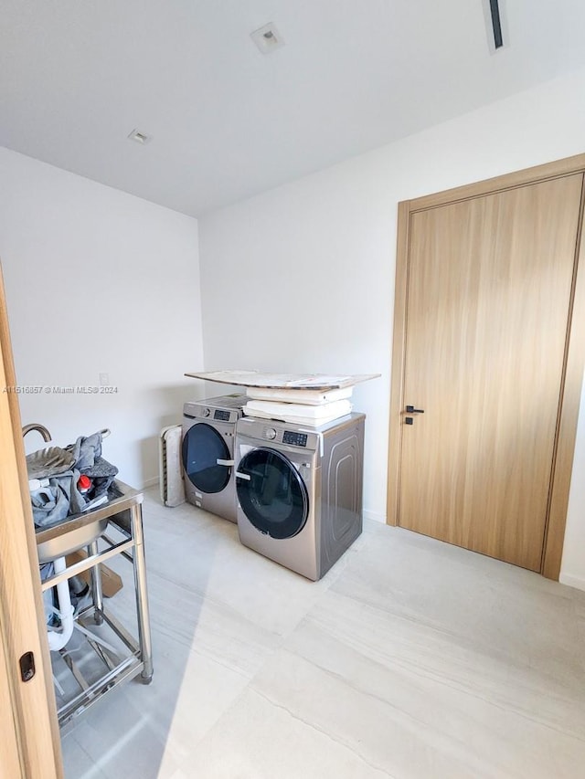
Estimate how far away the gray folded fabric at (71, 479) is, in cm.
111.9
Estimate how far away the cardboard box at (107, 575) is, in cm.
188.7
